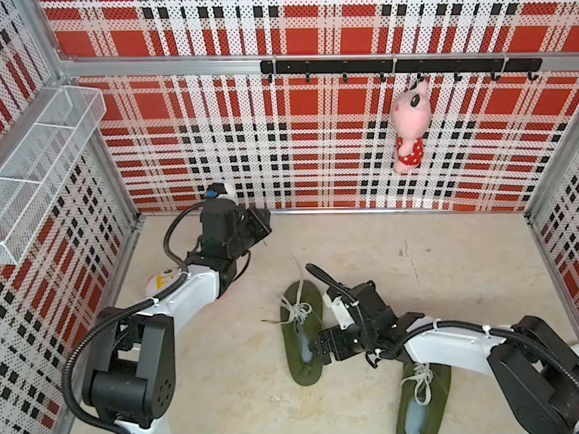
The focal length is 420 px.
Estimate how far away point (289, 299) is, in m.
0.96
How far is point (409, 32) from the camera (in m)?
0.88
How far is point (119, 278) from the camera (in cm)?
111.8
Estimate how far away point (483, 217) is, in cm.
124.1
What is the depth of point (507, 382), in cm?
49.9
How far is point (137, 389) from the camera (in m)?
0.50
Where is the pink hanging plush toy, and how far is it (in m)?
(411, 104), 0.919 m
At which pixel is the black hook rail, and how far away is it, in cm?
(495, 67), 90.8 cm
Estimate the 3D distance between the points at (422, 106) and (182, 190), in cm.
70.7
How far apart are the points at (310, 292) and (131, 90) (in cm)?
62.4
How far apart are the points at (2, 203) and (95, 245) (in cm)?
37.8
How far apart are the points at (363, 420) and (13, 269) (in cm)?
73.9
